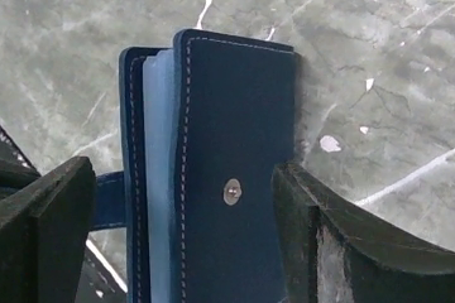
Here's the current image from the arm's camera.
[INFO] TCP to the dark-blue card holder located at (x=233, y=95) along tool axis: 1.1 inches
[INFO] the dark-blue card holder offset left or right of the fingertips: 0.5 inches right
